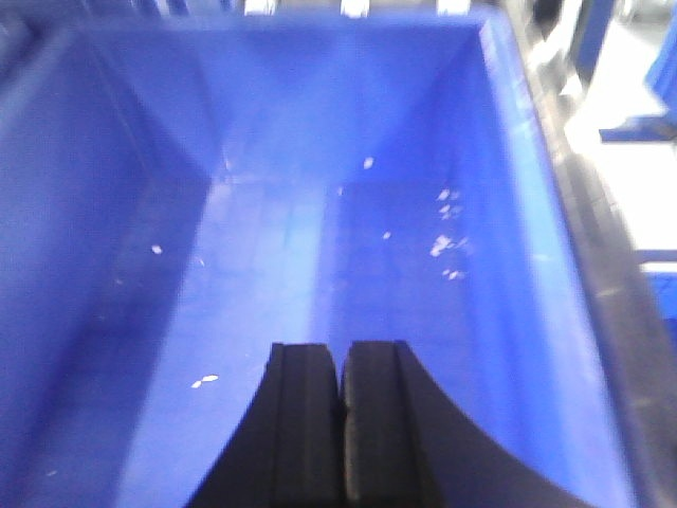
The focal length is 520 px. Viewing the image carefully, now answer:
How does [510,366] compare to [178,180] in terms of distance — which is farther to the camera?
[178,180]

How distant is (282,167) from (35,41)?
23.6 cm

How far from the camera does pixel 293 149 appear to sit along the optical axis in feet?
1.675

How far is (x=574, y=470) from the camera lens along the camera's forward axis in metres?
0.199

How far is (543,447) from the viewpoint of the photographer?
0.792 feet

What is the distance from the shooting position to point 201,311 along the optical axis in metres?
0.442

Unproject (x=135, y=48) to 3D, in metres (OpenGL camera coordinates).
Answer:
(-0.170, 0.159, -0.443)

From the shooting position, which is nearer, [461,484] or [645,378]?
[461,484]

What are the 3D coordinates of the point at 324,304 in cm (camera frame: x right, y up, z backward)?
(-1.2, -5.7, -44.3)

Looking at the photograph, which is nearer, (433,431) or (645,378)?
(433,431)

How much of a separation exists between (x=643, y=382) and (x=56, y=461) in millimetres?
416

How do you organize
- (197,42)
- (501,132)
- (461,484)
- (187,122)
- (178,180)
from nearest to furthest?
(461,484)
(501,132)
(197,42)
(187,122)
(178,180)

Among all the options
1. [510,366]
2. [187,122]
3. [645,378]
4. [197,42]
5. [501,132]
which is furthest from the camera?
[187,122]

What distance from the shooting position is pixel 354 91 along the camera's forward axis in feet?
1.516

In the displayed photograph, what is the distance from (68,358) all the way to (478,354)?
0.315m

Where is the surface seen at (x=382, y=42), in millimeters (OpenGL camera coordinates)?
(36, 159, -430)

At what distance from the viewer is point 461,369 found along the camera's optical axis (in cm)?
40.1

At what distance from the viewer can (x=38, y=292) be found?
37.6cm

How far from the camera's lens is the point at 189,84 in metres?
0.464

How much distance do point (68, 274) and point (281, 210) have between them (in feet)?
0.640

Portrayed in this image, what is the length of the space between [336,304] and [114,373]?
0.597 feet

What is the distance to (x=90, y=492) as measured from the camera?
0.353 metres

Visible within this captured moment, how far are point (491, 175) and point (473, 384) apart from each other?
0.511 ft
